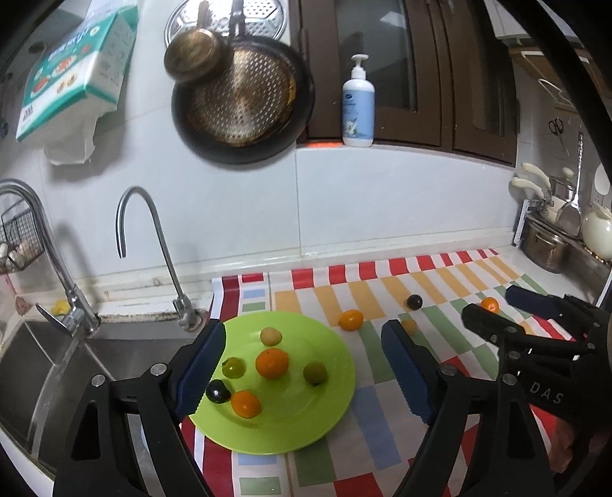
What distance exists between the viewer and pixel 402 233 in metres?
0.483

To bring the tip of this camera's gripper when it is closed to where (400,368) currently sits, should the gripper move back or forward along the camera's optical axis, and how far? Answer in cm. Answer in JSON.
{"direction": "back", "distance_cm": 4.3}

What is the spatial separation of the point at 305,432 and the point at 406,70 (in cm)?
68.4

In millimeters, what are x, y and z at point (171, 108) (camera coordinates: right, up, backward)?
(-210, 243, -274)

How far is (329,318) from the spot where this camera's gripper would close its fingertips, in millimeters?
249

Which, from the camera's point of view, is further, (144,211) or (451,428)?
(144,211)

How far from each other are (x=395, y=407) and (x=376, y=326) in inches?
5.62

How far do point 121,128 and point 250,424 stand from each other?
1.628 ft

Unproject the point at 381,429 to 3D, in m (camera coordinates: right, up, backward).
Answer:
(0.086, -0.188, -0.200)

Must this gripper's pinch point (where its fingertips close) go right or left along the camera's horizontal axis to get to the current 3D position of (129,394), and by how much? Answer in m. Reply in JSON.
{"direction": "left", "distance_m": 0.060}

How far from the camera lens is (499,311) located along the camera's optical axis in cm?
33.2

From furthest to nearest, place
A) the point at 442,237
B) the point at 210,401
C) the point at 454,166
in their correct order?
the point at 442,237
the point at 454,166
the point at 210,401

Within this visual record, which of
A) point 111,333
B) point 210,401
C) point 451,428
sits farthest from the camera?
point 111,333

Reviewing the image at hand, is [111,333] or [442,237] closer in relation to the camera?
[111,333]

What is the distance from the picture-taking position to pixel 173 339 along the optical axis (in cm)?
35.1

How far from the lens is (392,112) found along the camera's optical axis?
414 mm

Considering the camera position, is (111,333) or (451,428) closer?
(451,428)

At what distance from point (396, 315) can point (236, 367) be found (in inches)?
10.33

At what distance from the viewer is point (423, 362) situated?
0.077 m

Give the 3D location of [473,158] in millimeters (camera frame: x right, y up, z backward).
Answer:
(458, 274, -467)

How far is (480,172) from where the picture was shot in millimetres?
437

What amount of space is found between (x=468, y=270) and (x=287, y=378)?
47.4 centimetres

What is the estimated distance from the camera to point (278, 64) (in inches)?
9.84

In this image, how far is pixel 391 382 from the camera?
0.836 feet

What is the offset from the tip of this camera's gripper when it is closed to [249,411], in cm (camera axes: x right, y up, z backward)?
(-5.7, -12.7, -7.9)

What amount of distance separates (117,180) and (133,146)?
0.236 feet

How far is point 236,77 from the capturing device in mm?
252
